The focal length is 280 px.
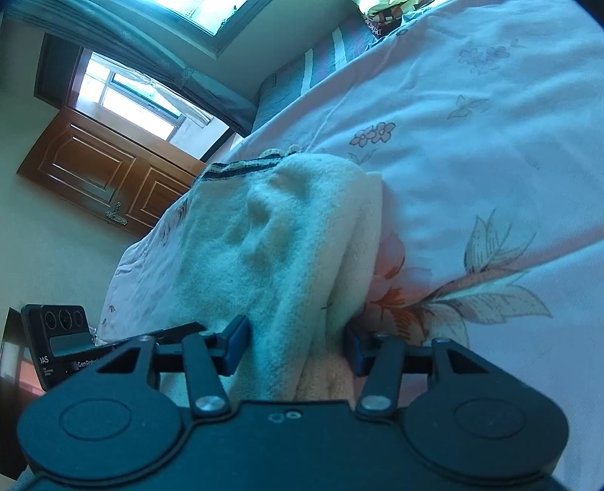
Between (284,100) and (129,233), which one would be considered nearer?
(284,100)

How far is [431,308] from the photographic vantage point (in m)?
0.117

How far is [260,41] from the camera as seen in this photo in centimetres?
130.9

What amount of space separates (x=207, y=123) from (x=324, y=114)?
12.037 feet

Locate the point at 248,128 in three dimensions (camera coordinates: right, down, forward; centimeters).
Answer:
(-30.4, -86.1, 171.9)

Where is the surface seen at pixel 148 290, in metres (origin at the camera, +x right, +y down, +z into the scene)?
(-0.293, 0.064, 0.510)

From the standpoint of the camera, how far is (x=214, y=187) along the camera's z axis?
0.218 meters

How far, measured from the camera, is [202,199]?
22.3 centimetres

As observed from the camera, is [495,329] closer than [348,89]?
Yes

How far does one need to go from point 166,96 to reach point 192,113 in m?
0.456

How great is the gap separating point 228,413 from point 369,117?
0.711ft

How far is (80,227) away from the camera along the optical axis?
1.714 meters

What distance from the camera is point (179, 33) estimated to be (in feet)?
4.049

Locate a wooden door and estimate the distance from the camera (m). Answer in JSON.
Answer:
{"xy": [102, 170], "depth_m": 1.824}

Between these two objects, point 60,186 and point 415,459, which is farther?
point 60,186

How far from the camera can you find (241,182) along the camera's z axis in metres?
0.199

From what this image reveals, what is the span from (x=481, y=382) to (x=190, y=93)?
1.972 metres

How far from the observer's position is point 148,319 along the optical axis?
1.442 ft
